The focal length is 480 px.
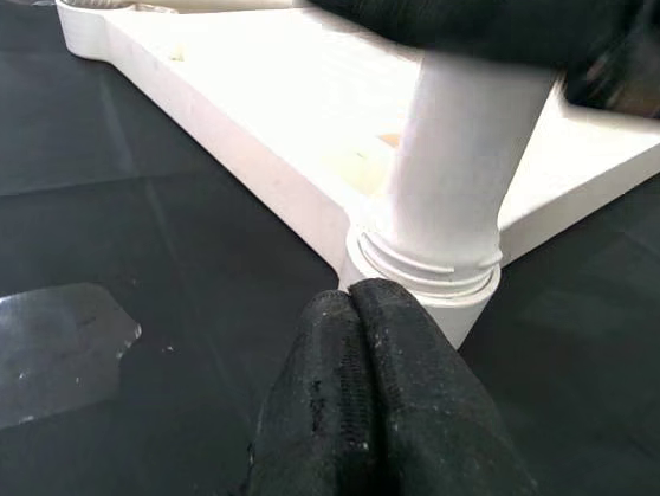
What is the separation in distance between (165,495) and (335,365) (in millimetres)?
96

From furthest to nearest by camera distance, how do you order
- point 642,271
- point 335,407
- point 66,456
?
1. point 642,271
2. point 66,456
3. point 335,407

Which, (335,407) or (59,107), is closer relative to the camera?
(335,407)

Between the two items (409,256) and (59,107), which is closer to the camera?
(409,256)

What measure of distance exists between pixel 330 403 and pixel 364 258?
0.354 ft

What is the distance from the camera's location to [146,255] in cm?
20.6

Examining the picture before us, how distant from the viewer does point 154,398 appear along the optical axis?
15.5 cm

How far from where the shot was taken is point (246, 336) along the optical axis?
18.1cm

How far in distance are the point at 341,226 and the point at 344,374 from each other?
134mm

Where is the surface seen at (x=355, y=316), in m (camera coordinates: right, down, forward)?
(0.004, 0.011, 0.079)

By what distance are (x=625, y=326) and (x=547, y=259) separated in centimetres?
4.8

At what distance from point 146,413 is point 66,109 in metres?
0.22

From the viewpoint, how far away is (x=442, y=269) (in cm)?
15.6

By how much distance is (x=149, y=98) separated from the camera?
0.32 meters

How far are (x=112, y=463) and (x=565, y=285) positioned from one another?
0.21 metres

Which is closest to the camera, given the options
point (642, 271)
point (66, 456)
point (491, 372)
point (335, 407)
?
point (335, 407)

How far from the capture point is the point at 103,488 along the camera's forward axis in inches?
5.16

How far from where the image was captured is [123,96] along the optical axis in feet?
1.04

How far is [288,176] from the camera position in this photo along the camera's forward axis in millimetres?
219

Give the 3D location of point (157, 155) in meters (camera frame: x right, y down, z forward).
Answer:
(-0.096, -0.051, 0.268)

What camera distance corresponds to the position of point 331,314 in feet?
0.26

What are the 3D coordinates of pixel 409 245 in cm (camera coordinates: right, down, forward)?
(2.6, 0.0, 15.6)

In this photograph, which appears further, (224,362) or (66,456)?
(224,362)
